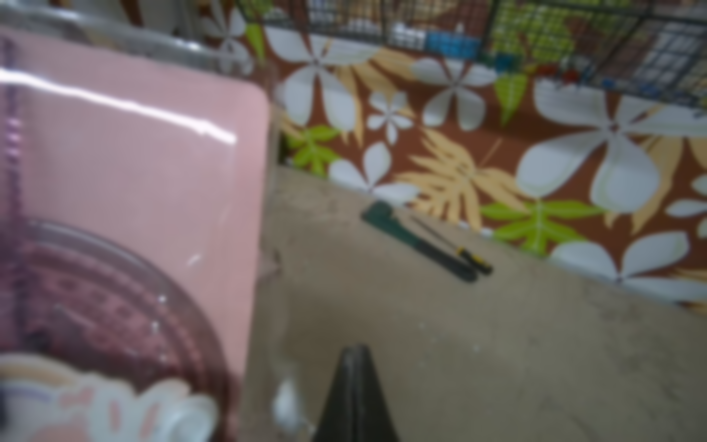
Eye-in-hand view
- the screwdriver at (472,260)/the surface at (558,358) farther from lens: The screwdriver at (472,260).
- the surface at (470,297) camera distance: 15.1 inches.
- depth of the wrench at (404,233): 17.9 inches.
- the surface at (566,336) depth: 13.8 inches.
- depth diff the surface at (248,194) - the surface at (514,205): -16.0 inches.
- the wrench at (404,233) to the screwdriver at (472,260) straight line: 4.7 inches.
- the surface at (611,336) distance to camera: 14.1 inches.
